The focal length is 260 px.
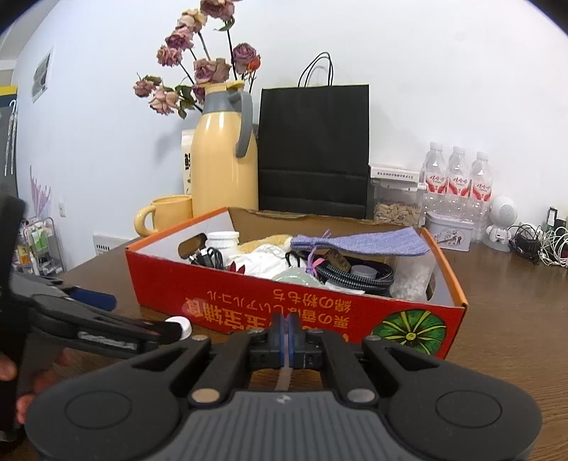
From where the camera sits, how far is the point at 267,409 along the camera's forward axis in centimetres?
5.1

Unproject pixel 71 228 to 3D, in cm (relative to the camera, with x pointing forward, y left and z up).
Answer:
(115.2, 123.7, 16.0)

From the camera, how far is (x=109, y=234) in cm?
102.5

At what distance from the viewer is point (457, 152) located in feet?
1.629

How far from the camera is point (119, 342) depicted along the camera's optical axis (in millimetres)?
137

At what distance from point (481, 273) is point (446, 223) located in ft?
0.454

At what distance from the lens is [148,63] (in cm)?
67.7

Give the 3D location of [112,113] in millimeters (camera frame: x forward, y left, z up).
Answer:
(798, 710, 588)

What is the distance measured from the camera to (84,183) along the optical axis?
987mm

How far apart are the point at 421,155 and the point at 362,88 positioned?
229 millimetres

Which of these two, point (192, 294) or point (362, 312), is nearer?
point (362, 312)

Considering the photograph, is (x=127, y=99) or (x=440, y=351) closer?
(x=440, y=351)

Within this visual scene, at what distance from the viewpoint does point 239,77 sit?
18.88 inches

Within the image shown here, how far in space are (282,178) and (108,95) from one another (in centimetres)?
91.9

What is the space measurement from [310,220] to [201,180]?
0.762 feet

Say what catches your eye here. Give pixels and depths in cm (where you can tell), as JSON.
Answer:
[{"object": "box", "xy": [249, 294], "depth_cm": 20.8}, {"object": "cap", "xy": [186, 328]}, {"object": "thin pale strip", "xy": [284, 377]}]

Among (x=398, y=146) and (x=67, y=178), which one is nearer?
(x=398, y=146)

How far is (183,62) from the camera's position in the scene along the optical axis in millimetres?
636
